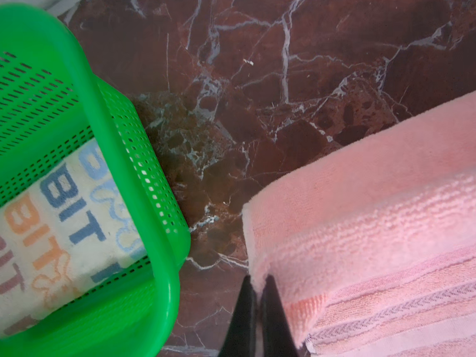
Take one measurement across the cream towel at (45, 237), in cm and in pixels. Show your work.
Actual span ~ 13.1 cm
Edges: (18, 194), (81, 295)
Span in the image = sqrt((81 - 18)**2 + (295 - 194)**2) = 119 px
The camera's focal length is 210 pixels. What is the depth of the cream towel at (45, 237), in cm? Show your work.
Depth = focal length * actual span / span in the image = 210 * 13.1 / 119 = 23.1 cm
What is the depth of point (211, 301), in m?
0.237
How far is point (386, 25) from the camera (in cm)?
19.9
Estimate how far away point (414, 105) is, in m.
0.198
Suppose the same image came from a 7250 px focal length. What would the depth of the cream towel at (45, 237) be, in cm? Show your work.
Depth = focal length * actual span / span in the image = 7250 * 13.1 / 119 = 798.1 cm
